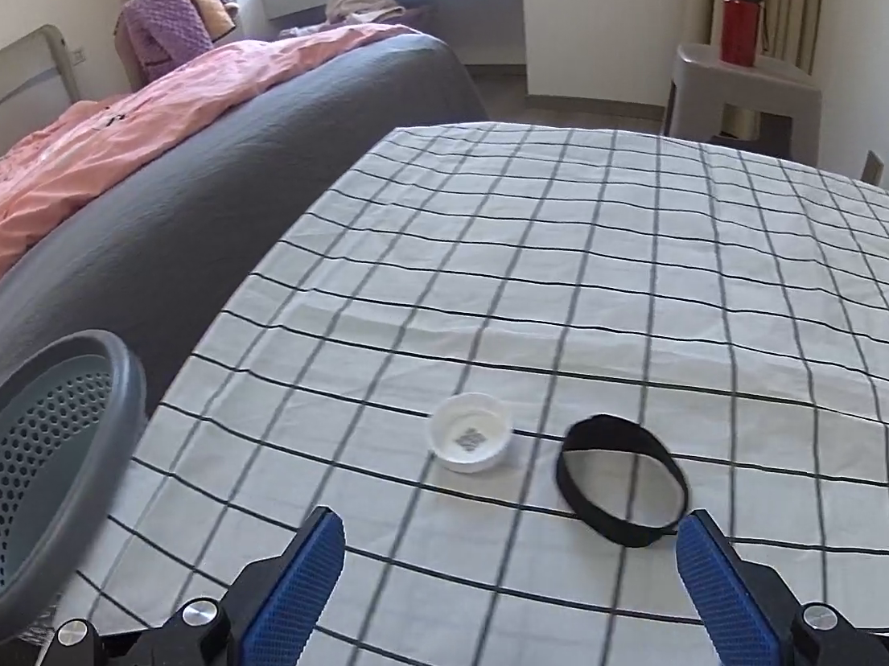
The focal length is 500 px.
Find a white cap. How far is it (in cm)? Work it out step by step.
Position in the image: (468, 427)
Edges: (428, 432), (512, 432)
Apparent size = 512 - 428 = 84 px
Actual size ≈ 4.0 cm
Depth = focal length · actual size / apparent size = 500 · 4.0 / 84 = 23.8 cm
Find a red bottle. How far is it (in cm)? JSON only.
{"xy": [741, 24], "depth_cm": 66.3}
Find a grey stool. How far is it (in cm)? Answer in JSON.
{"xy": [705, 86], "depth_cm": 71.2}
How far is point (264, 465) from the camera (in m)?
0.227
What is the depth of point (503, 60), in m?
2.019
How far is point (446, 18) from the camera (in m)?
1.891
